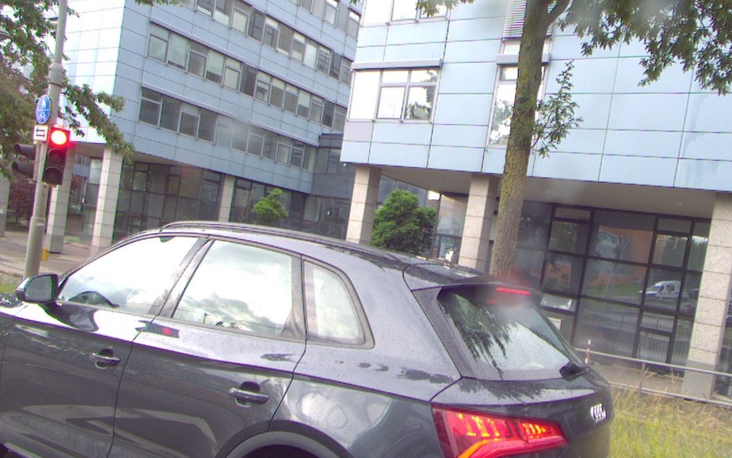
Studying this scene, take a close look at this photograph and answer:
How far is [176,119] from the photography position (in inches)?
1693

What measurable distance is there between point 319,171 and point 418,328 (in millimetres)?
44606

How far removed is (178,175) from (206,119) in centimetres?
432

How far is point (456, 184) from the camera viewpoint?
23826 millimetres

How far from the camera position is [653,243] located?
72.1ft

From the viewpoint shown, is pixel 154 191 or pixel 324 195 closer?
pixel 154 191

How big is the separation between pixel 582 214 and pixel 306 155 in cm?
2923

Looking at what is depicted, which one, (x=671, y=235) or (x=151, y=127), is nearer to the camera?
(x=671, y=235)

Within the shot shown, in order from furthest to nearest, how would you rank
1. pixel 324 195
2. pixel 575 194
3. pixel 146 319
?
pixel 324 195 → pixel 575 194 → pixel 146 319

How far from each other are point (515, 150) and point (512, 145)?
0.07 m

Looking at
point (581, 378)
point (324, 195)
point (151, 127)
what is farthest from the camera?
point (324, 195)

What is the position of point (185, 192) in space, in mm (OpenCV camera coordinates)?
(-12416, -2369, 44284)

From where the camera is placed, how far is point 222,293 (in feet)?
10.8

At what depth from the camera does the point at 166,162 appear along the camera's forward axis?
38903mm

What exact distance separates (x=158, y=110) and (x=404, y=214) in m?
15.3

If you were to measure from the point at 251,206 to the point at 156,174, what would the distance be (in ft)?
25.2

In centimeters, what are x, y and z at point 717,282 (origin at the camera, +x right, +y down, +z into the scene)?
(928, 133, 1550)

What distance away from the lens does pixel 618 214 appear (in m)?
23.0

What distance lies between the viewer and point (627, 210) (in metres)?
22.5

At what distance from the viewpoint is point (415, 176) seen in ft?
78.0

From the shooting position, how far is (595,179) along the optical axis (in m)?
17.3

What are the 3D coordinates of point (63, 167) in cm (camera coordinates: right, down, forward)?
(-449, -86, 972)
